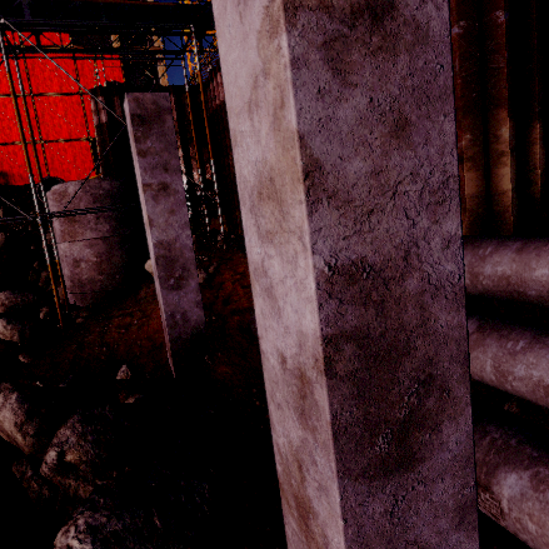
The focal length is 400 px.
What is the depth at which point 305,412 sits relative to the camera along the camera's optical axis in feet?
4.78

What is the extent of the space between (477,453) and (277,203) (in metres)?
2.28

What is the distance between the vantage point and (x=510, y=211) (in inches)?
194

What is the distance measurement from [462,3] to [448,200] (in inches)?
184

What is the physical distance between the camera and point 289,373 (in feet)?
5.05

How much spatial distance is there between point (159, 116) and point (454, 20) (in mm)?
3947

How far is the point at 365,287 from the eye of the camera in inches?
51.0

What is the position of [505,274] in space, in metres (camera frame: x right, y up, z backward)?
(2.23, 0.00, -3.95)

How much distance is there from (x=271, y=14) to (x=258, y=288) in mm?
979

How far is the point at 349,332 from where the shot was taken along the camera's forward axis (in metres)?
1.29

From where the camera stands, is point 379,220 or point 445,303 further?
point 445,303

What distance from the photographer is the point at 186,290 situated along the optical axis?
607 centimetres

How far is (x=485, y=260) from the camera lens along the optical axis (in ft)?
13.6

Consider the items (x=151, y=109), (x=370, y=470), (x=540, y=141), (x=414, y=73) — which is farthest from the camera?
(x=151, y=109)

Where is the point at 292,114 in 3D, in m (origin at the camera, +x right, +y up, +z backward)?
(0.05, 0.46, -1.15)

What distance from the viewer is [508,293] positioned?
402 centimetres

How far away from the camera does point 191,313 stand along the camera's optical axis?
20.1 feet

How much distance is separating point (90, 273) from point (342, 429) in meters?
11.2

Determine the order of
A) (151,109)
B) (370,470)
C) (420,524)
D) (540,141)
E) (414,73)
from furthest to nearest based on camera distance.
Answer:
(151,109)
(540,141)
(420,524)
(370,470)
(414,73)

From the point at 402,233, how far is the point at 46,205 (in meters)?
10.6

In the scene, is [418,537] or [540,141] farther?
[540,141]

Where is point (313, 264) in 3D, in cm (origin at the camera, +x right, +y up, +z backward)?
(12, 3, -121)

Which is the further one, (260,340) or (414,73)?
(260,340)
